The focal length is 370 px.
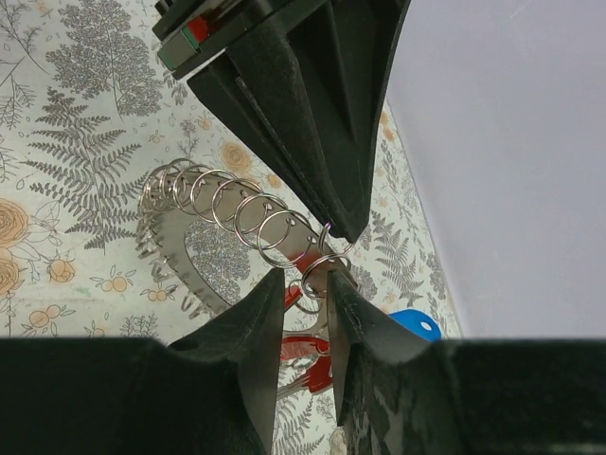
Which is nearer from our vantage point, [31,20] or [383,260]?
[31,20]

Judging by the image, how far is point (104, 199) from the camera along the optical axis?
13.05 inches

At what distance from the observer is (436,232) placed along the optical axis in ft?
2.19

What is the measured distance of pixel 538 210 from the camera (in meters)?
0.55

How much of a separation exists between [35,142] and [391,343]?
0.36 metres

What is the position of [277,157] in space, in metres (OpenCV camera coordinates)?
(-0.010, -0.026, 0.129)

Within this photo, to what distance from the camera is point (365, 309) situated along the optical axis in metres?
0.10

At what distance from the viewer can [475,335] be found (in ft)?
2.01

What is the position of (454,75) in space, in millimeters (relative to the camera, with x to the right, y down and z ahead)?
(261, -274, 646)

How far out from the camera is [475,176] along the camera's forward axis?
2.025 ft

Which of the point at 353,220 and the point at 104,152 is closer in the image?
the point at 353,220

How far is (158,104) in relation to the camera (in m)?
0.40

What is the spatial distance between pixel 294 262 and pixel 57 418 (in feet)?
0.39

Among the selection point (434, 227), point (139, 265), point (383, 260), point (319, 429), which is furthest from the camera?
point (434, 227)

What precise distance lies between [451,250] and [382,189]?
17.0 centimetres

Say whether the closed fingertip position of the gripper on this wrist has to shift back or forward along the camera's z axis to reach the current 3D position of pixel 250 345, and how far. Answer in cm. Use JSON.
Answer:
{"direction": "back", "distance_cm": 7.5}

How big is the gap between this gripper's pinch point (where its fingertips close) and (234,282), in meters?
0.25

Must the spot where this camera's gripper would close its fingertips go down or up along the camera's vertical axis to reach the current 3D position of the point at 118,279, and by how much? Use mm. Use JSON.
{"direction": "down", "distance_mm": 22}

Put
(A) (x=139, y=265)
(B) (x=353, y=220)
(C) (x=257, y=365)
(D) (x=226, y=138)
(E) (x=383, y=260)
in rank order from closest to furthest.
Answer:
(C) (x=257, y=365), (B) (x=353, y=220), (A) (x=139, y=265), (D) (x=226, y=138), (E) (x=383, y=260)

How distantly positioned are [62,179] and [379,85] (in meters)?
0.30

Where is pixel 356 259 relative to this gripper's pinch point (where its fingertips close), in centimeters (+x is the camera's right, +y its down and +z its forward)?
(7.0, 1.9, 36.3)

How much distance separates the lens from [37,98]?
12.80 inches

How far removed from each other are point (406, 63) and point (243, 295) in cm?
58.0

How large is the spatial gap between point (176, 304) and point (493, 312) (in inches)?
19.49

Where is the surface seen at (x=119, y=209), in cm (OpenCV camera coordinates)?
(-17.0, -2.0, 33.6)

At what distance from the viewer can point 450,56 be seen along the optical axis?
0.65m

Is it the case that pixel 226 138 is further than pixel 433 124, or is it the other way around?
pixel 433 124
